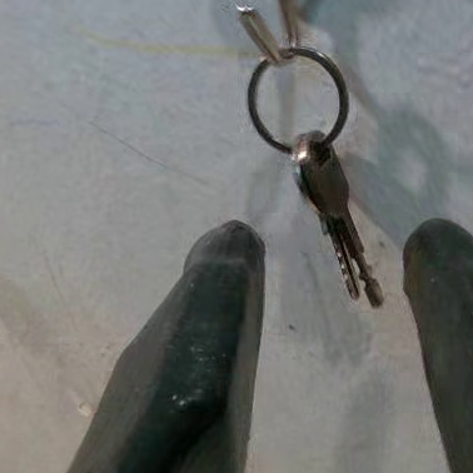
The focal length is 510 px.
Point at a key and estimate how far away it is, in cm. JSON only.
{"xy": [320, 179], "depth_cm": 13.4}
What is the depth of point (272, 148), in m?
0.147
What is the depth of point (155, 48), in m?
0.157
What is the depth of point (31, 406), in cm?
36.4
